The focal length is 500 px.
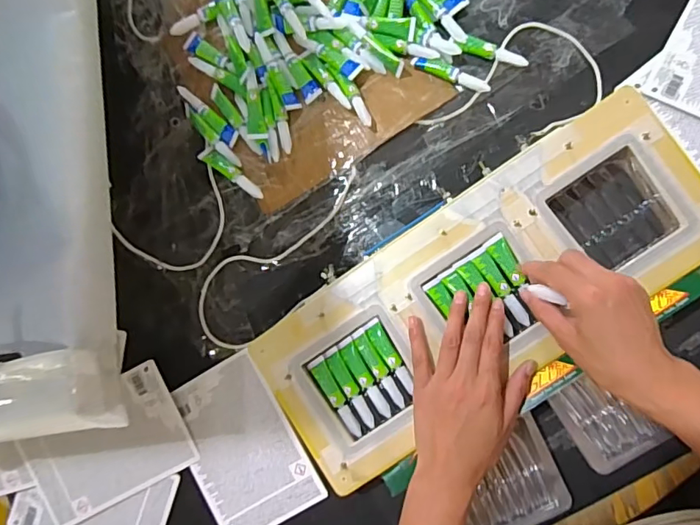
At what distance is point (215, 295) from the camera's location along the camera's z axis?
0.539 meters

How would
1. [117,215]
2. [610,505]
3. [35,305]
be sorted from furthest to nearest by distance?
[117,215] → [610,505] → [35,305]

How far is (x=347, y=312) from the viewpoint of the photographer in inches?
18.51

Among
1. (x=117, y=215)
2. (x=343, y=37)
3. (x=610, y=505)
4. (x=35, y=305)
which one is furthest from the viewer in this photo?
(x=117, y=215)

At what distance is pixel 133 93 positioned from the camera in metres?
0.585

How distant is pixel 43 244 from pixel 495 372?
0.361 meters

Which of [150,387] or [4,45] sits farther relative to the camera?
[150,387]

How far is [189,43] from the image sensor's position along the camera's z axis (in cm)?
55.4

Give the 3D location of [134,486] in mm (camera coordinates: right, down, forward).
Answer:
(-220, 232, 538)

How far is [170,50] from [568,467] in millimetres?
584

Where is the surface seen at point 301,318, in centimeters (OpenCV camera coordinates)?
(-4.3, 5.3, 47.6)

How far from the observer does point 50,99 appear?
1.371 feet

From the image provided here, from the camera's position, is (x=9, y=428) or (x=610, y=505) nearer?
(x=9, y=428)

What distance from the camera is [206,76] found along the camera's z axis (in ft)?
1.808

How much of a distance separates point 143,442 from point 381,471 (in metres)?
0.254

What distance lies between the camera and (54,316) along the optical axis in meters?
0.395

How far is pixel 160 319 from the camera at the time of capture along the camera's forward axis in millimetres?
549

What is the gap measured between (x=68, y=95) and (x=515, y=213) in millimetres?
374

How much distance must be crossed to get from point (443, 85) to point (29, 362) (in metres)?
0.423

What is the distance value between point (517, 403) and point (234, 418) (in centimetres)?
28.4

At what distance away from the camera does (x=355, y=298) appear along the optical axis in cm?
46.8

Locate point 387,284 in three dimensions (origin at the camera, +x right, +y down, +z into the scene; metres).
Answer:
(0.036, 0.021, 0.464)

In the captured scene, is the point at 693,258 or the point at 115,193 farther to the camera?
the point at 115,193
